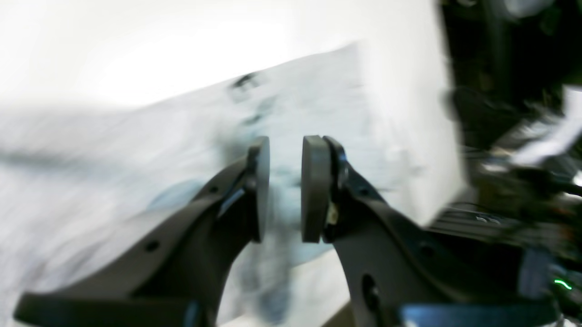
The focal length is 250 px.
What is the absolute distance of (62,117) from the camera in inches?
6.76

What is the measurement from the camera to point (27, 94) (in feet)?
0.530

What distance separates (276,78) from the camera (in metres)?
0.272

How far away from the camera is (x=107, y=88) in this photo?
0.189 m

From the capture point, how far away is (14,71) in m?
0.158

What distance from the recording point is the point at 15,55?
0.159m
